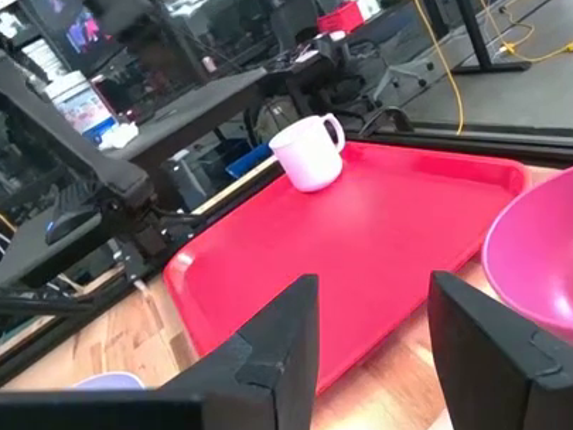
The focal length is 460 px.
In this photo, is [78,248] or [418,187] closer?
[418,187]

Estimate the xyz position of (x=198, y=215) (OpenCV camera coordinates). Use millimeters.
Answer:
(-150, 1, 818)

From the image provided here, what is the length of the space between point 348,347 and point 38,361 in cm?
53.2

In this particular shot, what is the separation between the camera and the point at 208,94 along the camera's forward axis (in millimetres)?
1315

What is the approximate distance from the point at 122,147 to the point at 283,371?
1.228 metres

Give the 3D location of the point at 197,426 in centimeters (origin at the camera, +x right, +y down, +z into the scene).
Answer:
(-0.7, 1.6, 3.6)

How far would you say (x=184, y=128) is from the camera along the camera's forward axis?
3.606 ft

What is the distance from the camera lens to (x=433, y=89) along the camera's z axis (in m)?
3.763

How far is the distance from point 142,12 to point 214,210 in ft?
1.222

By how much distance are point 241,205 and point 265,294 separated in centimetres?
29.8

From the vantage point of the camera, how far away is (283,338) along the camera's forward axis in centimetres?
7.1

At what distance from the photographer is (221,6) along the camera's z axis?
383.4cm

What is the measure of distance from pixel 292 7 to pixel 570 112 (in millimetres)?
1886

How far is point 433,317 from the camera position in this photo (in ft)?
0.311

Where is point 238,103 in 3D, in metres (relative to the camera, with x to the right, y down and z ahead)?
(-0.116, -0.276, 1.152)

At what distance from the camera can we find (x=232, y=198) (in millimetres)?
843

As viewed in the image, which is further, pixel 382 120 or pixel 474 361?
pixel 382 120

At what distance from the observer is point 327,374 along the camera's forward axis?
34.5 cm

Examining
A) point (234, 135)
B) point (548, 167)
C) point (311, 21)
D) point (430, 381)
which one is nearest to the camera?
point (430, 381)

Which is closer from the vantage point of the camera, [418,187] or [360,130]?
[418,187]

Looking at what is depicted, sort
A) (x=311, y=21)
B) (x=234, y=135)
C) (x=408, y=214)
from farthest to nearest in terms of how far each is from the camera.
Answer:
1. (x=234, y=135)
2. (x=311, y=21)
3. (x=408, y=214)

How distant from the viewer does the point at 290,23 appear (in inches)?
123.63

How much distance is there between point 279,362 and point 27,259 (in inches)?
43.56
